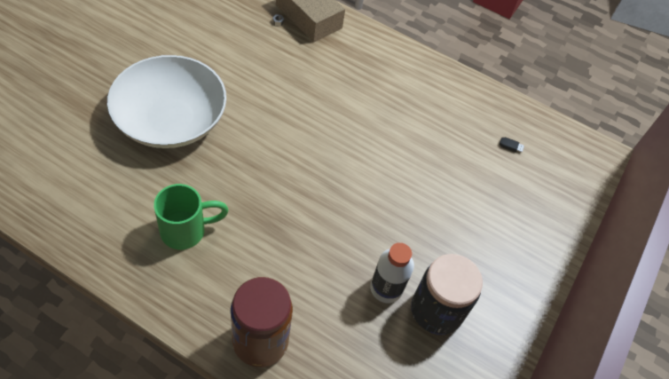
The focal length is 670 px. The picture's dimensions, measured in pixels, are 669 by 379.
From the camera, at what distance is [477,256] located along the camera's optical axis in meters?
1.020

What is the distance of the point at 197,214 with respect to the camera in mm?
923

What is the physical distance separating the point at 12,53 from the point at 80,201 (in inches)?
13.20

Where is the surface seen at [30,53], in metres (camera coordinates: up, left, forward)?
(0.234, 0.524, 1.146)

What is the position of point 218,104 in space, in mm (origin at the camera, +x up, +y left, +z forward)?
(139, 190, 1095)

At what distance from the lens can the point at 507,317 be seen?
38.19 inches

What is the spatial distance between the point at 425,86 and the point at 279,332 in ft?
1.892

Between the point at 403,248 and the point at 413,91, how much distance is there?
0.395 meters

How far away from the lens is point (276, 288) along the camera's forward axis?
2.680ft

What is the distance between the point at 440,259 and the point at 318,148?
1.025 ft

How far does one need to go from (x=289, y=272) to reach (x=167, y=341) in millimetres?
194

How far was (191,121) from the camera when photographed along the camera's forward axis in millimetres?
1098

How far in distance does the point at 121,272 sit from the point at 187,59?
37.7 centimetres

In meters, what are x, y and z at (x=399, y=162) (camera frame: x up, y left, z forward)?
(0.044, -0.107, 1.101)

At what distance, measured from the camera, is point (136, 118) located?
3.563 ft

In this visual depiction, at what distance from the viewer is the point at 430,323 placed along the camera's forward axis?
91.7cm

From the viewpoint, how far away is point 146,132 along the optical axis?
1075 mm

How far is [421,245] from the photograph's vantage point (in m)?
1.020
